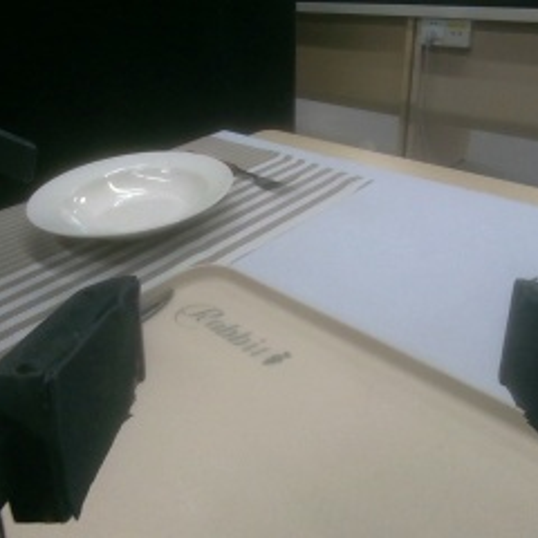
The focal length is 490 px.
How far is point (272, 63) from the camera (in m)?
1.071
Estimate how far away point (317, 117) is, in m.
1.496
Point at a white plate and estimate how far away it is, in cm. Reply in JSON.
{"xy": [126, 191], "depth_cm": 56.2}
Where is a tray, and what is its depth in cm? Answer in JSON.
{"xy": [308, 427], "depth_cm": 28.2}
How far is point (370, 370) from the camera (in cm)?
31.5
